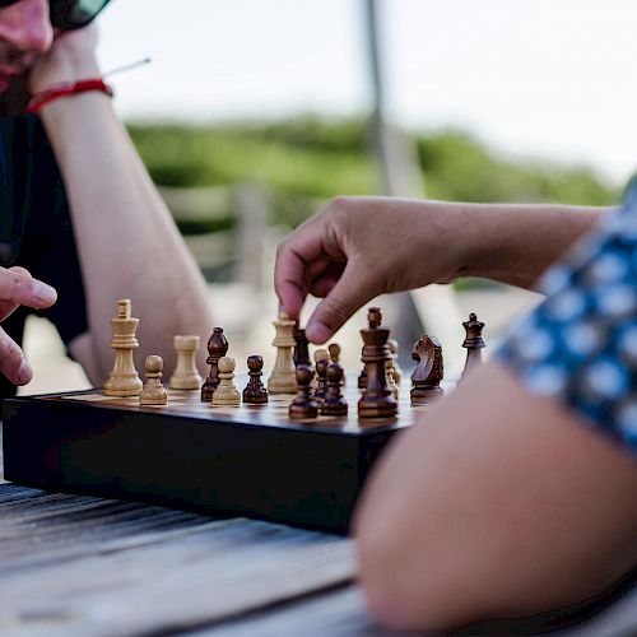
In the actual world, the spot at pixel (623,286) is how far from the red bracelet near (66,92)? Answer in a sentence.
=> A straight line from the spot at pixel (623,286) to the red bracelet near (66,92) would be 0.773 m long.
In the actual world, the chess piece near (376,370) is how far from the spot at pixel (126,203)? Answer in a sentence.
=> A straight line from the chess piece near (376,370) to the spot at pixel (126,203) would be 0.478 m long.
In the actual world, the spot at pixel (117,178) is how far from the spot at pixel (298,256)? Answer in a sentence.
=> A straight line from the spot at pixel (117,178) to the spot at pixel (298,256) would be 0.298 m long.
